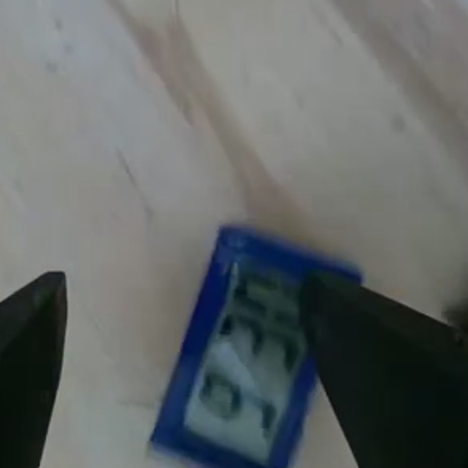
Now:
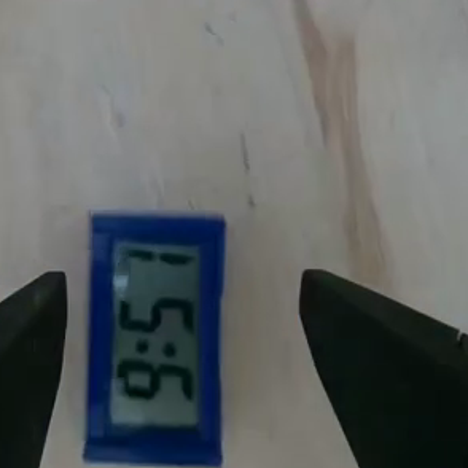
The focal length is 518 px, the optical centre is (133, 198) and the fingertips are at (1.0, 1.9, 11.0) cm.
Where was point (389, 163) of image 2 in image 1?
[259, 116]
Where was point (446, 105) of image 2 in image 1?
[291, 35]
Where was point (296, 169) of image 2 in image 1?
[176, 161]
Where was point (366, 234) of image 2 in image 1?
[263, 194]
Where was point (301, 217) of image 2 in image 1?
[198, 204]
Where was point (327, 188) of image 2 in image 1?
[210, 166]
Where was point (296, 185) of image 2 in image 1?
[182, 176]
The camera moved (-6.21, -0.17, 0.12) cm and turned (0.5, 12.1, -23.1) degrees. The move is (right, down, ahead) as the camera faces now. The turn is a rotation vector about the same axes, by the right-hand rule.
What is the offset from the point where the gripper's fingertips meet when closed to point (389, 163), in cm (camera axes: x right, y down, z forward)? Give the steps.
Same point in image 1: (259, 116)
Lens distortion: small
Without the rotation = (259, 116) rotated by (-0.5, -12.1, 23.1) degrees = (170, 156)
Parallax in x = 170 - 389 = -219 px
Pixels from centre = 170 - 133 = 37 px
Depth = (focal length * move right - pixels from centre * move ahead) / parallax = (518 * (-6.21) - 37 * 0.12) / (-219) = (-3216.78 - 4.44) / (-219) = -3221.22 / (-219) = 14.7 cm
Right of the camera = (x - centre x) * depth / focal length = (389 - 133) * 14.7 / 518 = 7.3 cm
Down from the camera = (y - centre y) * depth / focal length = (163 - 198) * 14.7 / 518 = -1.0 cm
From the fingertips = (right, down, depth) - fingertips = (7.3, -1.0, 14.7) - (1.0, 1.9, 11.0) = (6.3, -2.9, 3.7) cm
Between the fingers? no
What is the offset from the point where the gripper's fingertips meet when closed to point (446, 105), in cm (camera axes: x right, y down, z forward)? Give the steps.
Same point in image 1: (291, 35)
Lens distortion: small
Without the rotation = (291, 35) rotated by (-0.5, -12.1, 23.1) degrees = (226, 98)
Parallax in x = 226 - 446 = -220 px
Pixels from centre = 226 - 133 = 93 px
Depth = (focal length * move right - pixels from centre * move ahead) / parallax = (518 * (-6.21) - 93 * 0.12) / (-220) = (-3216.78 - 11.16) / (-220) = -3227.94 / (-220) = 14.7 cm
Right of the camera = (x - centre x) * depth / focal length = (446 - 133) * 14.7 / 518 = 8.9 cm
Down from the camera = (y - centre y) * depth / focal length = (105 - 198) * 14.7 / 518 = -2.6 cm
From the fingertips = (right, down, depth) - fingertips = (8.9, -2.6, 14.7) - (1.0, 1.9, 11.0) = (7.9, -4.5, 3.7) cm
Between the fingers? no
